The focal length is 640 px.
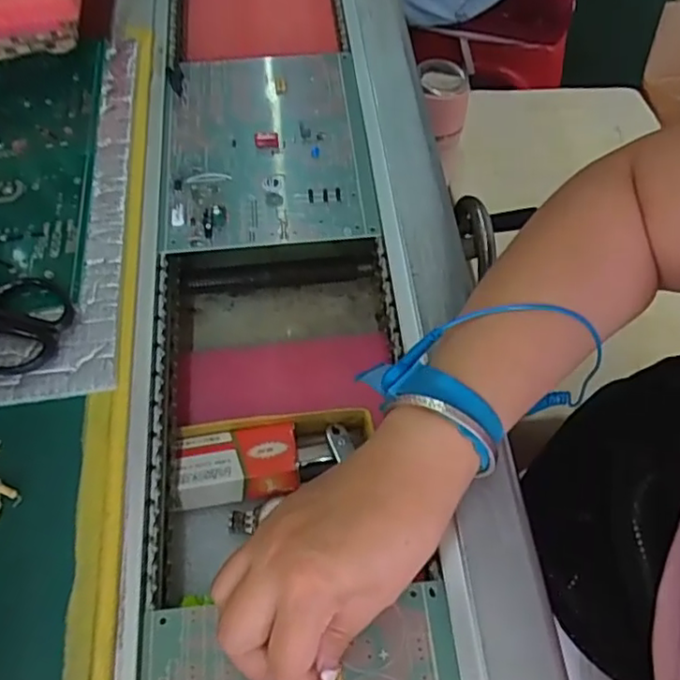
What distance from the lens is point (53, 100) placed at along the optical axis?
1.504ft

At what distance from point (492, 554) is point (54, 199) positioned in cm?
34.0

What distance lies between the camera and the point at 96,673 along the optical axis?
0.940 feet

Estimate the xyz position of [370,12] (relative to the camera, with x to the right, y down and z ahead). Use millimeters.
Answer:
(25, -273, 531)

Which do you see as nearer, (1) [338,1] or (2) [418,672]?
(2) [418,672]

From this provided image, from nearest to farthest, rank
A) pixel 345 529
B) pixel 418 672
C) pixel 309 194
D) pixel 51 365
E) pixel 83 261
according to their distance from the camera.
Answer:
pixel 345 529 < pixel 418 672 < pixel 51 365 < pixel 83 261 < pixel 309 194

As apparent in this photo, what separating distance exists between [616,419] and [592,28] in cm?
97.8

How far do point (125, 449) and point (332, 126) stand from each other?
0.28 m

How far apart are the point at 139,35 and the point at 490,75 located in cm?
74.6

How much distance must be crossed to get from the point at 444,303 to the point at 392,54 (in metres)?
0.24

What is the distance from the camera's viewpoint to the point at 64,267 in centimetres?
38.4

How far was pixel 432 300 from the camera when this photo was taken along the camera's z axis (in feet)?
1.26

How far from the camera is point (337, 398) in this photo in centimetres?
48.5

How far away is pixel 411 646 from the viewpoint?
301 millimetres

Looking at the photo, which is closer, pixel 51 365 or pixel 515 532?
pixel 515 532

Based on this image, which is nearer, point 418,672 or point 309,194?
point 418,672

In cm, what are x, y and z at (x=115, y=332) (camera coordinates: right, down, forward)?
(-12.7, -0.5, 36.2)

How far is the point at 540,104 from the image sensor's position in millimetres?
796

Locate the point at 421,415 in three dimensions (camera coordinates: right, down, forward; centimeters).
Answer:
(3.8, 3.5, 29.3)

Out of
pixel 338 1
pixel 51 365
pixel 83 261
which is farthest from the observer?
pixel 338 1

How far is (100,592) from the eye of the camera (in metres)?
0.30

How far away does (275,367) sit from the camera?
48.1 centimetres

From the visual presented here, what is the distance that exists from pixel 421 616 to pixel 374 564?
6.5 centimetres
